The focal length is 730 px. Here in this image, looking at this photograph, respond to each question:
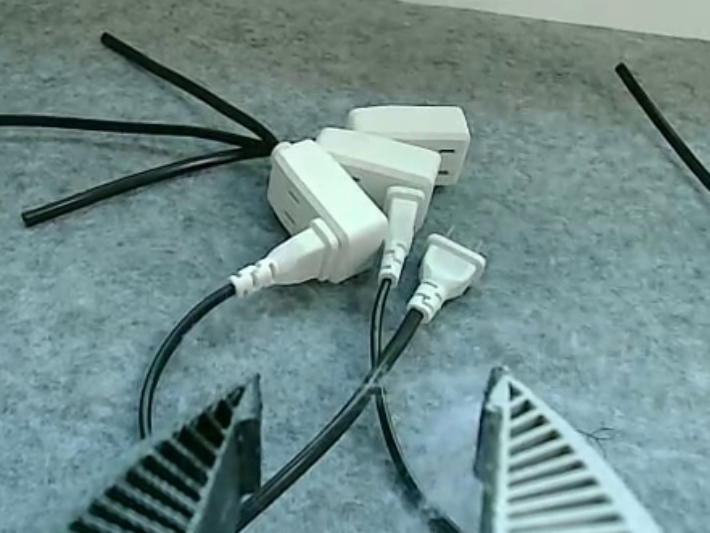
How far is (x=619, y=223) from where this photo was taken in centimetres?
32.1

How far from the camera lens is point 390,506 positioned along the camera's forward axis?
20.5cm

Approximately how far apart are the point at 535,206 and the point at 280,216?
11.5 cm

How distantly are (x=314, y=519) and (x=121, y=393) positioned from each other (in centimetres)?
6.8

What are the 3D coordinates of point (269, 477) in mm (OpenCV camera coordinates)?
(-24, 60, 202)

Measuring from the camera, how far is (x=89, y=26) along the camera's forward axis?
34.6 centimetres

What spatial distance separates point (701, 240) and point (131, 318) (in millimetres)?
240

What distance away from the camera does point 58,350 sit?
0.711 ft

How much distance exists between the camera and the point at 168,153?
293mm

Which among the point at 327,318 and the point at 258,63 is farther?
the point at 258,63

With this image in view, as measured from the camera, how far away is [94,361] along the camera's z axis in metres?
0.217

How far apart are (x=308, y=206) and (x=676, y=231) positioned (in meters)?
0.171

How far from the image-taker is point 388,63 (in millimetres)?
377

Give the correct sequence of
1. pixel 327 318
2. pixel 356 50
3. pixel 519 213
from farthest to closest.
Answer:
1. pixel 356 50
2. pixel 519 213
3. pixel 327 318

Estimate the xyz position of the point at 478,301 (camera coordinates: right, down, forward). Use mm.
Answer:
(45, 13, 270)

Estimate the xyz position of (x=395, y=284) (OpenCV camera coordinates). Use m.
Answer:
(0.014, 0.006, 0.249)

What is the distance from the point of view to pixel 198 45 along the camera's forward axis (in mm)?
353

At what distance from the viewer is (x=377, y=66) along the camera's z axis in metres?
0.373

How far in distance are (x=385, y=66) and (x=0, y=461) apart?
0.870 ft

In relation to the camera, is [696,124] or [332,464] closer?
[332,464]

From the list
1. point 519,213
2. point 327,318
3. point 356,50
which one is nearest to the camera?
point 327,318

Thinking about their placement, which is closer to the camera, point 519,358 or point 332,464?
point 332,464

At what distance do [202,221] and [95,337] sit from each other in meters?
0.065
